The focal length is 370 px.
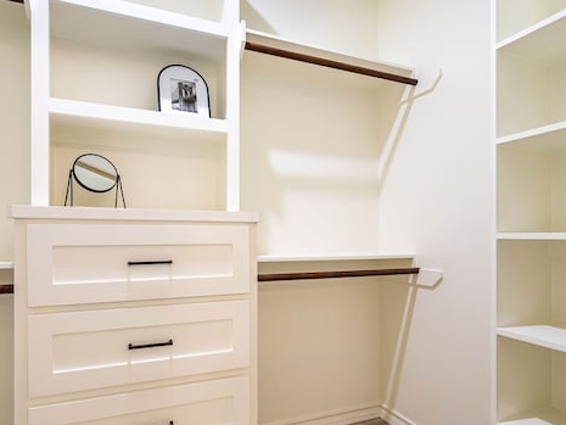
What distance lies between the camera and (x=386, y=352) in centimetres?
202

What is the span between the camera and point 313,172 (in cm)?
194

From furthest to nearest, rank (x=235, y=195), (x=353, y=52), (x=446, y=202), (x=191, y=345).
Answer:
1. (x=353, y=52)
2. (x=446, y=202)
3. (x=235, y=195)
4. (x=191, y=345)

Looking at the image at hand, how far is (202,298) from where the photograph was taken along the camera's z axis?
1155 mm

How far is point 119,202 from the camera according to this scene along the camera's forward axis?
1.47m

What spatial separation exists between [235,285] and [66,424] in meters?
0.62

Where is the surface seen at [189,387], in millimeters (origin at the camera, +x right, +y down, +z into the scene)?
(-296, 552, 1110)

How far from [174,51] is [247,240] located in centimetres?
90

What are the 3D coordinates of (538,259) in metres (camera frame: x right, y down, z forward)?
(0.87, 0.17, 1.31)

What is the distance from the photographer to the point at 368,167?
2092 mm

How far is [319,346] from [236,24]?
1.54m

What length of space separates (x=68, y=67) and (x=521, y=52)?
5.33 ft

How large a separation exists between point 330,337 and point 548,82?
142cm

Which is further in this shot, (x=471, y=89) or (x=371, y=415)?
(x=371, y=415)

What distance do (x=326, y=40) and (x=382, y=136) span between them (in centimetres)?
59

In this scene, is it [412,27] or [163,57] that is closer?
[163,57]

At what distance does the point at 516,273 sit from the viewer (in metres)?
1.27

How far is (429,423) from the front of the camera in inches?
68.0

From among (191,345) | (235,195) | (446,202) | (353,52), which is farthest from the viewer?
(353,52)

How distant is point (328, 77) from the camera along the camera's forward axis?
193cm

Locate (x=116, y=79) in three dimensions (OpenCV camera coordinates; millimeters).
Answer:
(-689, -544, 1499)

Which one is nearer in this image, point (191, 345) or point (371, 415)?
point (191, 345)

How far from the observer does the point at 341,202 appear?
2001mm
